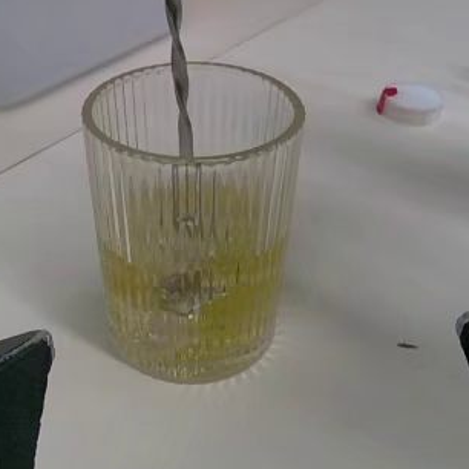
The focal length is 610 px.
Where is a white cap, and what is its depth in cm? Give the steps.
Location: (409, 103)
Opposite edges: (377, 104), (442, 104)
Apparent size = 442 - 377 = 65 px
Actual size ≈ 3.9 cm
Distance from the camera = focal length · actual size / apparent size = 610 · 3.9 / 65 = 36.6 cm
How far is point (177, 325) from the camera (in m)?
0.212
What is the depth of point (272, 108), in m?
0.205
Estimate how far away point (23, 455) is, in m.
0.087
